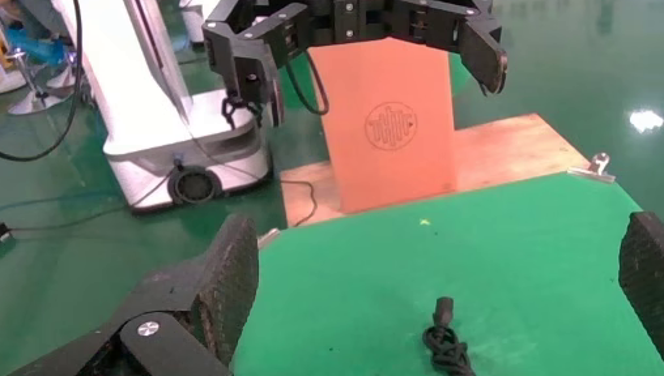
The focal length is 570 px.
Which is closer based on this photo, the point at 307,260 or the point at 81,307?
the point at 307,260

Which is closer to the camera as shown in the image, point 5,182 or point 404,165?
point 404,165

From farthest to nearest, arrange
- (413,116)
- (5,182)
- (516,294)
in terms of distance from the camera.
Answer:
(5,182)
(413,116)
(516,294)

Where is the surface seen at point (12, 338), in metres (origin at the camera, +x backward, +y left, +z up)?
(-1.792, 0.931, -0.447)

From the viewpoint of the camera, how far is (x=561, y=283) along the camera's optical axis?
0.673 meters

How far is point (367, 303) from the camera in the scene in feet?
2.298

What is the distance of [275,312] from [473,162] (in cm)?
118.5

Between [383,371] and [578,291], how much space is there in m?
0.259

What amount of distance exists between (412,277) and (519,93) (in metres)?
1.455

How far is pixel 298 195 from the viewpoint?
197.6 centimetres

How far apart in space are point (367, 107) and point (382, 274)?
0.903 m

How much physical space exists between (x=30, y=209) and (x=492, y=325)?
87.78 inches

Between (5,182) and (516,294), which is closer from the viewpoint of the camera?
(516,294)

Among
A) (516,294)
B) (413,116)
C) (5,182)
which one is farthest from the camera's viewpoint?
(5,182)

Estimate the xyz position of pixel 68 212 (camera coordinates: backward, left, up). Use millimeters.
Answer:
(-2336, 1001, -96)

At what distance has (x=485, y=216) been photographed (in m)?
0.805

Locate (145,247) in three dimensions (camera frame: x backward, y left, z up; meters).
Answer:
(-2.076, 0.637, -0.209)

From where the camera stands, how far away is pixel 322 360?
2.085ft

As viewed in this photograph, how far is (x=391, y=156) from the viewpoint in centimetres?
167.3

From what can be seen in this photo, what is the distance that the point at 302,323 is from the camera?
27.16 inches

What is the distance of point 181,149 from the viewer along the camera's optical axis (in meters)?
2.042

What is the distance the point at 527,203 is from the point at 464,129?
3.626 feet

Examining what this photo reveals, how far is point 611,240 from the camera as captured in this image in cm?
72.3
